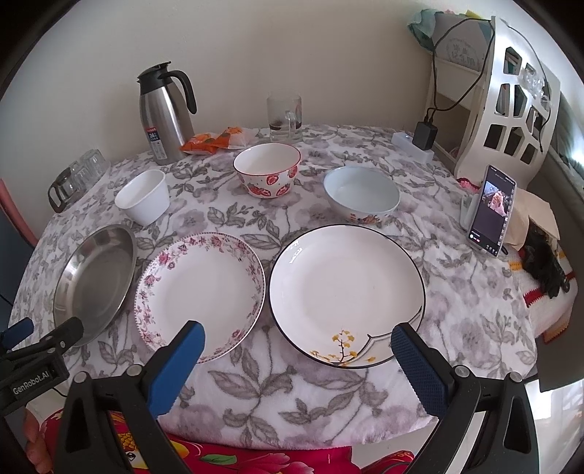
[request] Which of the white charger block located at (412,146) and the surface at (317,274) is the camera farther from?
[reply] the white charger block located at (412,146)
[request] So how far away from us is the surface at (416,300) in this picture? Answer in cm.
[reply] 23.3cm
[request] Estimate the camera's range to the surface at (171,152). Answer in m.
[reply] 0.463m
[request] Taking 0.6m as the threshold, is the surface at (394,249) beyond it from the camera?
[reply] no
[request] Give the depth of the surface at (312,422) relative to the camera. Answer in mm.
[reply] 180mm
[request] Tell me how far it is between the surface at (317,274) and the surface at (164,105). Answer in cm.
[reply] 51.7cm
